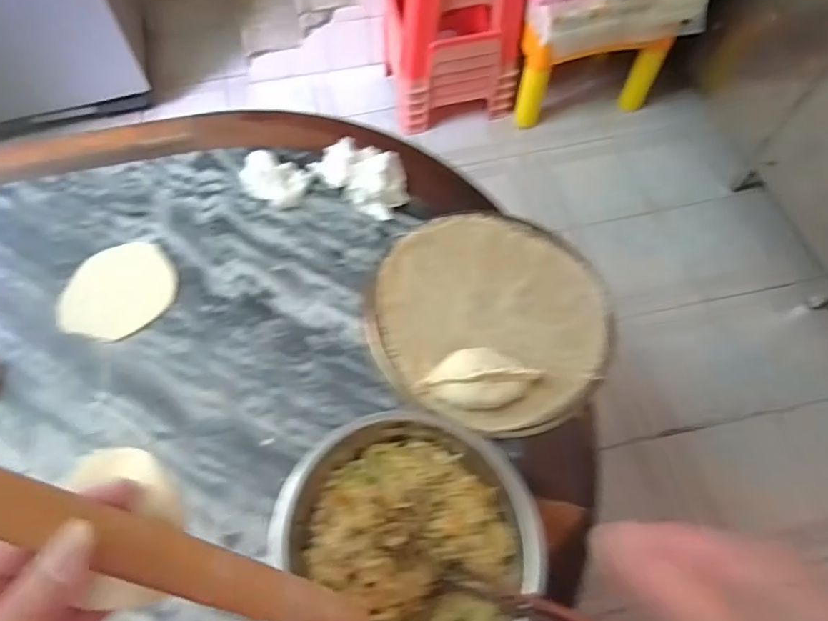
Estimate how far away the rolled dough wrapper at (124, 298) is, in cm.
64.0
